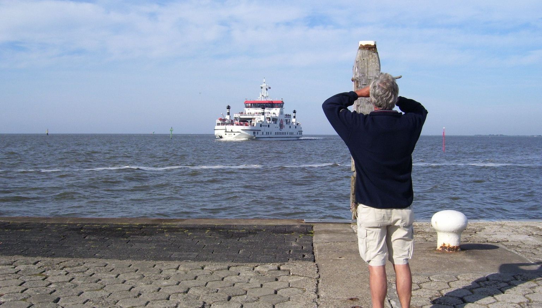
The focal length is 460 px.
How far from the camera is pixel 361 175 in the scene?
2742 millimetres

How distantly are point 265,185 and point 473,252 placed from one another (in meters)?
11.5

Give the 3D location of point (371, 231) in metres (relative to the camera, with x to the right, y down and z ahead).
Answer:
(0.58, 0.45, 2.68)

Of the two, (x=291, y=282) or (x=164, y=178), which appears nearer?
(x=291, y=282)

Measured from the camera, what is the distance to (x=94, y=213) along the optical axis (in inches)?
418

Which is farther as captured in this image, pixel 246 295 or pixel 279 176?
pixel 279 176

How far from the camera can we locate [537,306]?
307 cm

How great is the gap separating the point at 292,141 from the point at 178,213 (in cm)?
6386

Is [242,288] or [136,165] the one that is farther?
[136,165]

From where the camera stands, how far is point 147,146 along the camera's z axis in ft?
185

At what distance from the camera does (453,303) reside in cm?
317

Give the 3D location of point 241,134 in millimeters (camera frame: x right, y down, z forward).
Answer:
(-4130, -2745, 64812)

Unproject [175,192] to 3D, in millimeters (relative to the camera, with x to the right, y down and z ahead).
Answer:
(-2888, 1165, 13938)

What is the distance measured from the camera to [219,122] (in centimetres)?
6644

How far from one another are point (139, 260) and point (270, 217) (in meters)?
6.04

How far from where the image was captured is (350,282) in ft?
11.9

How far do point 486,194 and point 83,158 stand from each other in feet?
79.3

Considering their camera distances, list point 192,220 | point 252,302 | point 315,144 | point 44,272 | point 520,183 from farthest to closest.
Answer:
point 315,144 > point 520,183 > point 192,220 > point 44,272 > point 252,302

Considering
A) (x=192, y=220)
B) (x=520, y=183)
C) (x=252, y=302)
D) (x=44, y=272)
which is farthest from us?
(x=520, y=183)

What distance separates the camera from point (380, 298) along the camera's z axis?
271 centimetres

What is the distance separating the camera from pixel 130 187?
50.2 feet

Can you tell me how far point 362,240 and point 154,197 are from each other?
36.3 feet

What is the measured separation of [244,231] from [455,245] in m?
2.29
